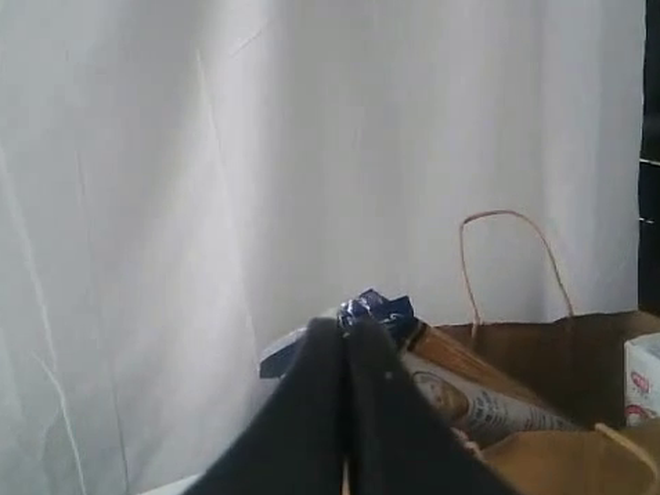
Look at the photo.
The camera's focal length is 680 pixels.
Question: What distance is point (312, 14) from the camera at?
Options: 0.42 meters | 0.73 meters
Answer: 0.73 meters

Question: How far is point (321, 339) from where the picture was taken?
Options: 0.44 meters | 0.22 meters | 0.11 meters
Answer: 0.11 meters

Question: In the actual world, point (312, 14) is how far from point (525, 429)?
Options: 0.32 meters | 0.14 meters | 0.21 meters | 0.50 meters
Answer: 0.50 meters

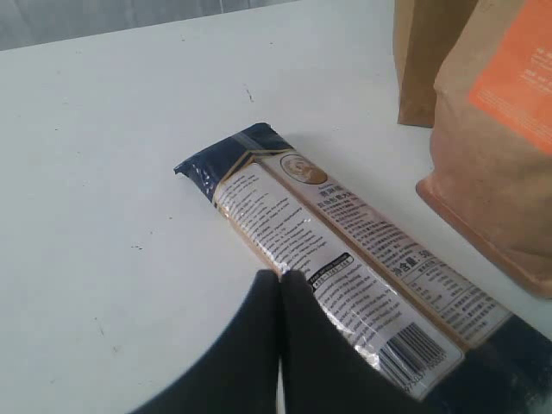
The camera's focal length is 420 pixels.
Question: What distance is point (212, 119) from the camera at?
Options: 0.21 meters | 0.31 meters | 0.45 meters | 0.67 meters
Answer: 0.45 meters

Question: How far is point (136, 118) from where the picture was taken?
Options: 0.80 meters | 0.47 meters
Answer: 0.47 meters

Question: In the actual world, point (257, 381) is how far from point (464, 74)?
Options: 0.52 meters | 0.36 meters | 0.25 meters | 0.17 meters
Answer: 0.25 meters

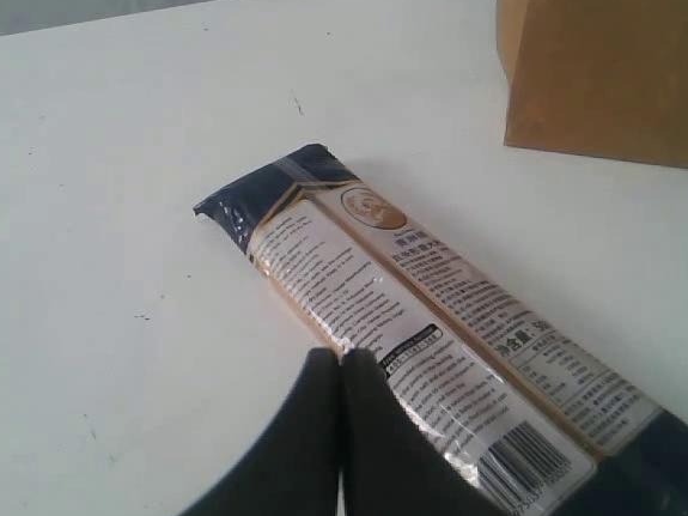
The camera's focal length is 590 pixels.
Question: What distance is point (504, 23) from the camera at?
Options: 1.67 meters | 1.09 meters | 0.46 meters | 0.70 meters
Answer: 0.46 meters

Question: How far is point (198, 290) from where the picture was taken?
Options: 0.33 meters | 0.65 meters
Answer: 0.33 meters

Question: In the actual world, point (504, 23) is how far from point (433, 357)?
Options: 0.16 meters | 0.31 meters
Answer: 0.31 meters

